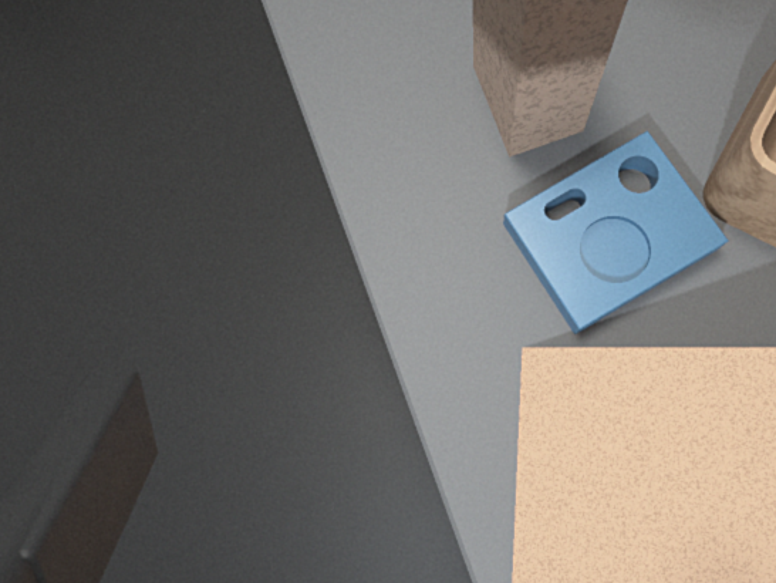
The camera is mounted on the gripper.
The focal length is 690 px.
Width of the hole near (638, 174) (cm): 1.7
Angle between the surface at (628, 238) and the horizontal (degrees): 0
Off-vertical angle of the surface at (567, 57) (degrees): 0
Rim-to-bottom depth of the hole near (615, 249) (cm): 0.4
